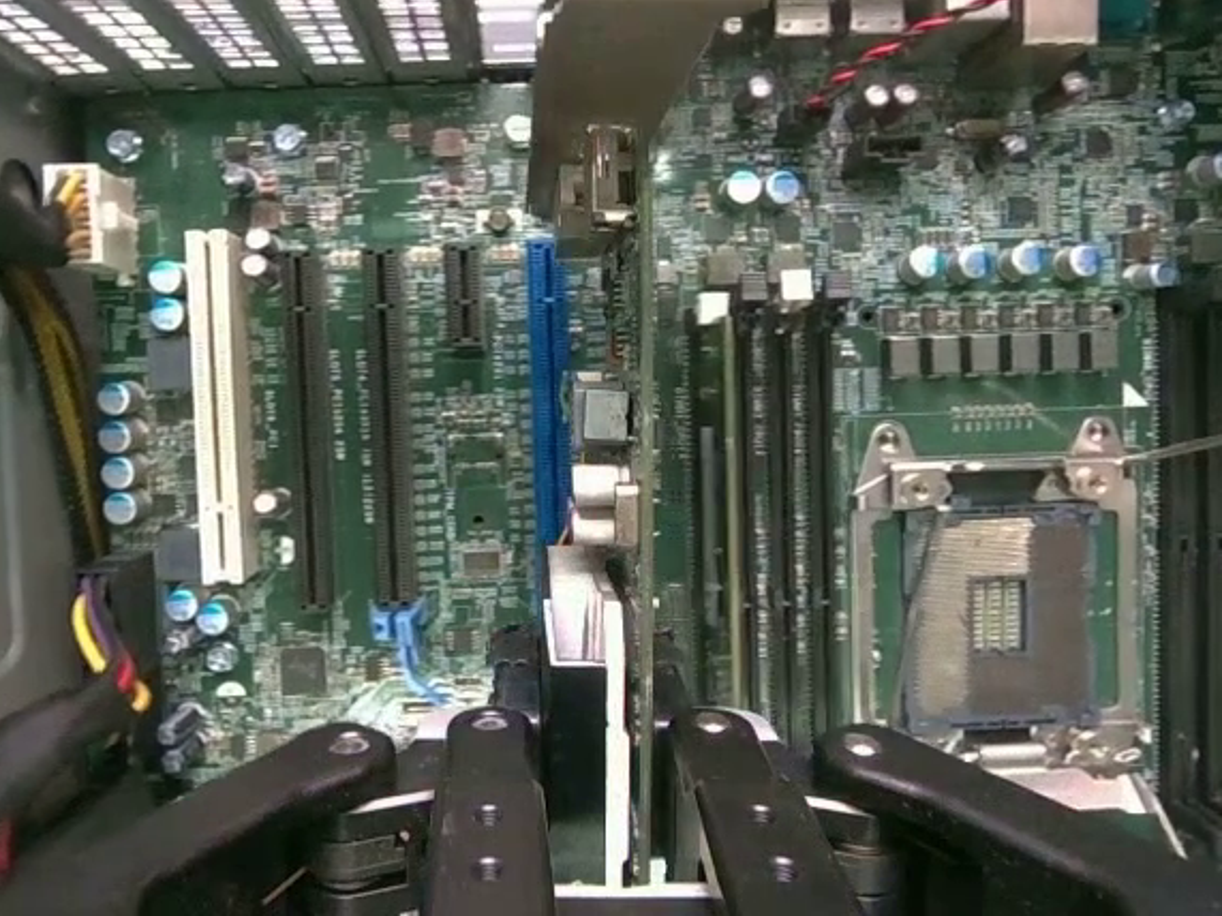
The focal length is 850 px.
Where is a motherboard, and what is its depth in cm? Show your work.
Position in the image: (369, 379)
Opposite edges: (102, 405), (1157, 393)
Apparent span = sqrt((1157 - 102)**2 + (405 - 393)**2) = 1055 px
Physical span ~ 27.2 cm
Depth = focal length * physical span / apparent span = 850 * 27.2 / 1055 = 21.9 cm
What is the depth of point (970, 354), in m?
0.213
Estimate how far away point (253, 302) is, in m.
0.214
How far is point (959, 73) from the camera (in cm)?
21.3
